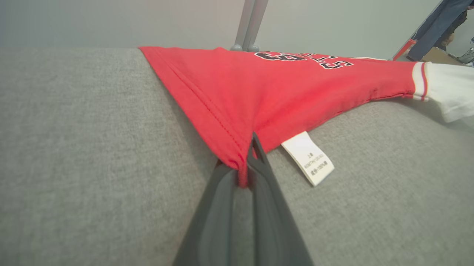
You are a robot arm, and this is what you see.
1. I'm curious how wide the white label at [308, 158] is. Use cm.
Approximately 3.2 centimetres
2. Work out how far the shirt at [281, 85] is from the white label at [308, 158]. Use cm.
Approximately 6.9 centimetres
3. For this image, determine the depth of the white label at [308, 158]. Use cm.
Approximately 11.3 centimetres
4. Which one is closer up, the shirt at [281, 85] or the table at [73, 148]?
The table
